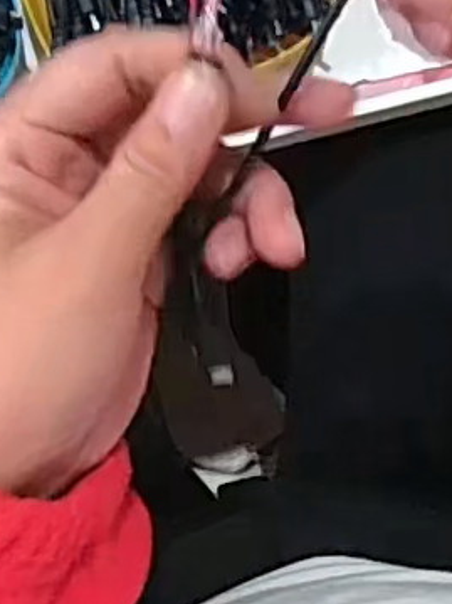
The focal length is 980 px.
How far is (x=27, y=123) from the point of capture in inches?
9.27

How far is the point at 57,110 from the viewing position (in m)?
0.237

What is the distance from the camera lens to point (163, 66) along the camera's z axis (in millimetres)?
237

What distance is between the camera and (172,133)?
234 mm

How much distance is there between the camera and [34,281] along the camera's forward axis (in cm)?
23.0

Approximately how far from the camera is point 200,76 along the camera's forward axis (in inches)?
9.24

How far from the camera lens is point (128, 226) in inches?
9.19
